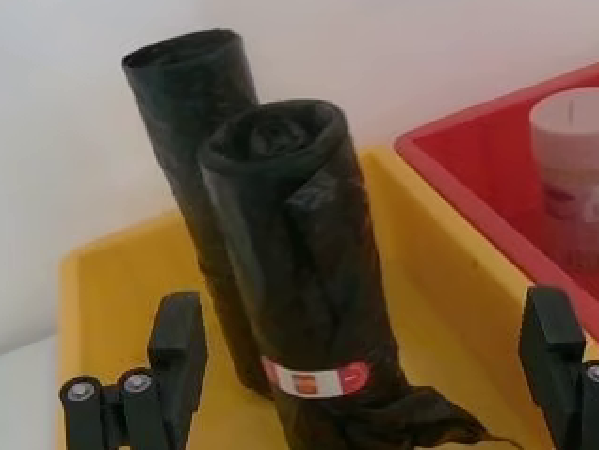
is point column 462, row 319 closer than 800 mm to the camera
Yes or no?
yes
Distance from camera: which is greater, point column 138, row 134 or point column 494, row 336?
point column 138, row 134
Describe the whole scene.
Two rolls of black plastic stand leaning in a yellow bin, the nearer one with a red and white band around it. A red bin to the right holds a container with a pale lid, and a plain, pale wall is behind them. Black gripper fingers show at the lower left and lower right.
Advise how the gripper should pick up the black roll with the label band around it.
Close the jaws gently around the middle of the roll and lift it straight up, keeping clear of the loose plastic at its lower end.
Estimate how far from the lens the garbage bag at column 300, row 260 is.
200 mm
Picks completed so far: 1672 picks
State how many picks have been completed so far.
1672 picks
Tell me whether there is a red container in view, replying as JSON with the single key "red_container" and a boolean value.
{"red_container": true}
